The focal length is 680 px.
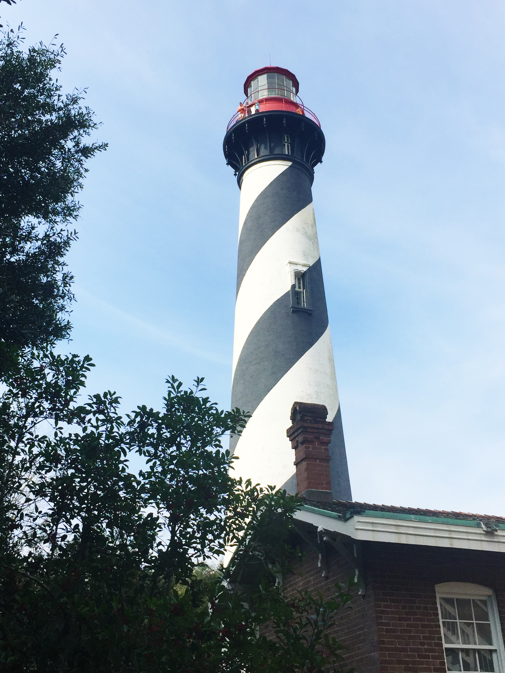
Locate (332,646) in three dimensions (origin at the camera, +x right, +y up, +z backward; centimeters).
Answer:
(77, -298, -648)

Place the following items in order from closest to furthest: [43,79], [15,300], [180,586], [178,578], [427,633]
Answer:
[178,578]
[427,633]
[15,300]
[43,79]
[180,586]

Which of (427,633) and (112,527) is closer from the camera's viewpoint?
(112,527)

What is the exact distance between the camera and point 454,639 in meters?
9.07

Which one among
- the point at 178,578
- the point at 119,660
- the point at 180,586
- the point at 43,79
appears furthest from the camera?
the point at 180,586

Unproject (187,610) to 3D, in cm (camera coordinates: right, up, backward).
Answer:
(-51, -216, -531)

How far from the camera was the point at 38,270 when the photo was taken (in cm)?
1177

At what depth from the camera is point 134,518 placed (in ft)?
21.6

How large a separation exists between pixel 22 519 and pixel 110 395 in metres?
1.59

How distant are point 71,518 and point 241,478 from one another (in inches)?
75.2

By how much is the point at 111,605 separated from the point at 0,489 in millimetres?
1602

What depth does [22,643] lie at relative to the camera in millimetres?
5520

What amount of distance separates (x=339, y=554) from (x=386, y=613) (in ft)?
3.69

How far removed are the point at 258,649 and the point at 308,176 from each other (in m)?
20.0

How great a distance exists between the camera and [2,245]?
1138 centimetres

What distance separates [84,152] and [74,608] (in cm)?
991

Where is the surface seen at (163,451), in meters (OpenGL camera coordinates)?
(-0.95, -1.23, -7.25)

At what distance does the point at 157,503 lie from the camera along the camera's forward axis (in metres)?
6.68

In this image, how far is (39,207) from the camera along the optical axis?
12242mm

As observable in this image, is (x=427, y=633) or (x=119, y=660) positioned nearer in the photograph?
(x=119, y=660)

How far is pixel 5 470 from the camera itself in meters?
6.73

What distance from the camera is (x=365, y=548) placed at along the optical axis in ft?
29.5
